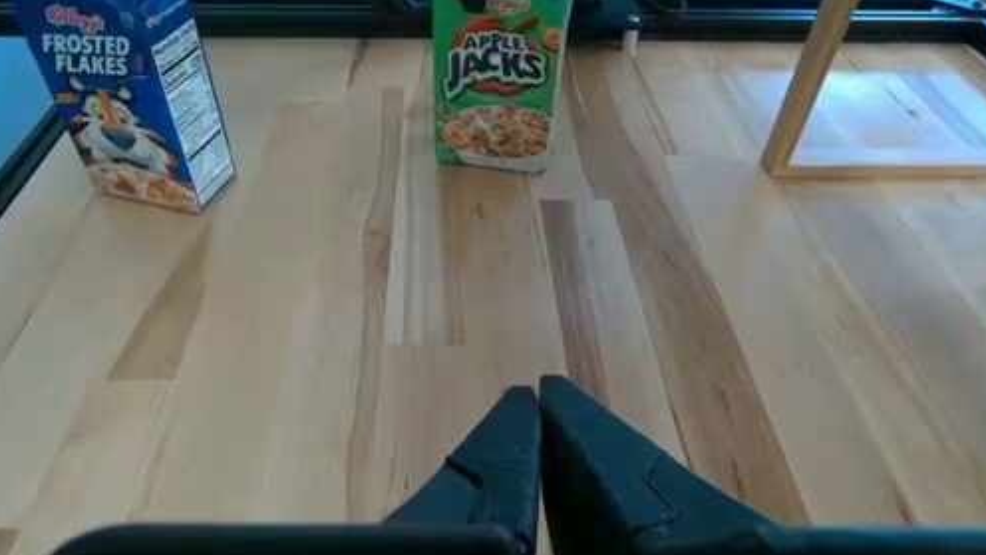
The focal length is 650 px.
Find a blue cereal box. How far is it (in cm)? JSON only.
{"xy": [106, 22], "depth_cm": 30.4}
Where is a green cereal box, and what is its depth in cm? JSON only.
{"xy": [495, 48], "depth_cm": 35.9}
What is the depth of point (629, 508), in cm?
6.3
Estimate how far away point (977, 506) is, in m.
0.263
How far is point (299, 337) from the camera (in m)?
0.317
